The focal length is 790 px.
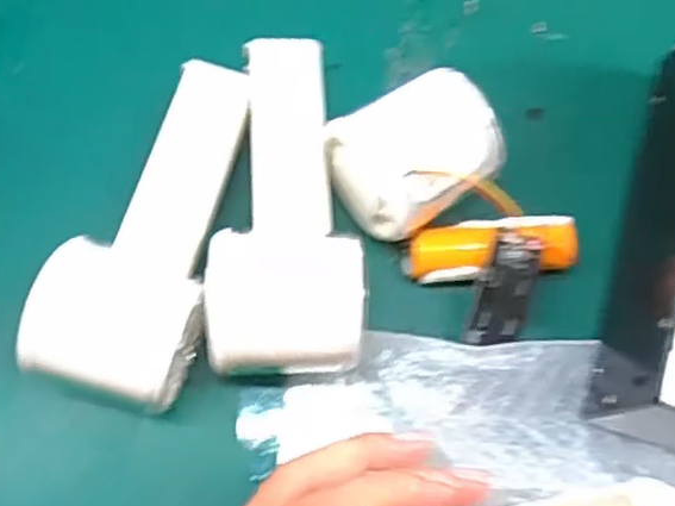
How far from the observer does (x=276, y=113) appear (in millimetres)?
354

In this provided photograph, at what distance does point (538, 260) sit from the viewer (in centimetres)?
34.5

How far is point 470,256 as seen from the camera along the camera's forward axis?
34.7 cm

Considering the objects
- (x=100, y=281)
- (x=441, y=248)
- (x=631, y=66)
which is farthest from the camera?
(x=631, y=66)

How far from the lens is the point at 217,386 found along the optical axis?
0.342 meters

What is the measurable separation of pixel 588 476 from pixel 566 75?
192 millimetres

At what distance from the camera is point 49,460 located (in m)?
0.327

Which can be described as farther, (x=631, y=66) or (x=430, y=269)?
(x=631, y=66)

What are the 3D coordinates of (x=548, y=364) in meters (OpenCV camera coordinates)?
(0.091, 0.049, 0.346)

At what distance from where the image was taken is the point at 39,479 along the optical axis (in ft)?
1.066

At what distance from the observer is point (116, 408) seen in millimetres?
335

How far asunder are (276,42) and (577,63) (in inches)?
5.92

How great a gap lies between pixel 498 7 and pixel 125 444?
279mm

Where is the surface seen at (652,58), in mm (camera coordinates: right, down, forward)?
(153, -94, 390)

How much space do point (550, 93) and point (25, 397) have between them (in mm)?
282

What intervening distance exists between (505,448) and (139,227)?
0.588ft

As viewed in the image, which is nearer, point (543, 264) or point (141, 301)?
point (141, 301)

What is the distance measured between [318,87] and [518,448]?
18.2cm

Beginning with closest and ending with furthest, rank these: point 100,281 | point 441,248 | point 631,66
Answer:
1. point 100,281
2. point 441,248
3. point 631,66

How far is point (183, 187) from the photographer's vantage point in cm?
34.0

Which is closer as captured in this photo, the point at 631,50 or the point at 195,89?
the point at 195,89

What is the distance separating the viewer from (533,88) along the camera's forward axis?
0.396 metres

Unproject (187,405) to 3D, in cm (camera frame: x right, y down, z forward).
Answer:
(-6.4, 6.5, 33.9)
